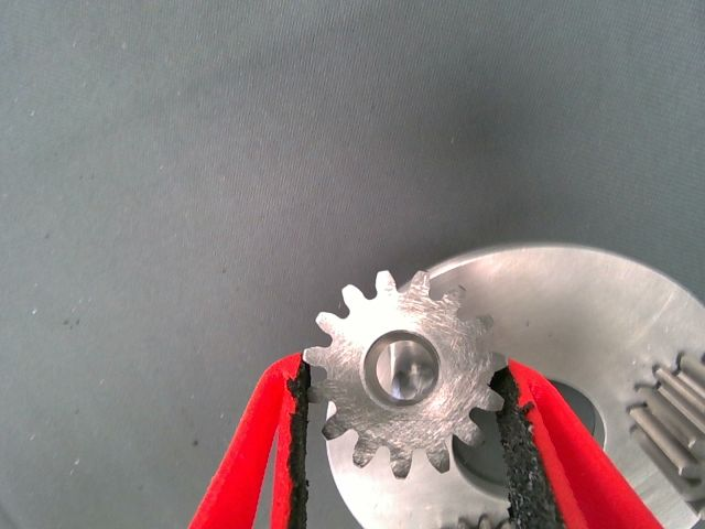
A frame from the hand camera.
Query: please estimate depth for the gear at pixel column 441, row 414
Use cm.
Result: 8.4 centimeters
Query: please estimate depth for pixel column 71, row 272
Use cm.
Result: 14.0 centimeters
Query: please estimate depth for the disc at pixel column 572, row 310
Use cm.
Result: 12.7 centimeters
Query: please estimate depth for pixel column 102, row 310
Use cm.
Result: 14.4 centimeters
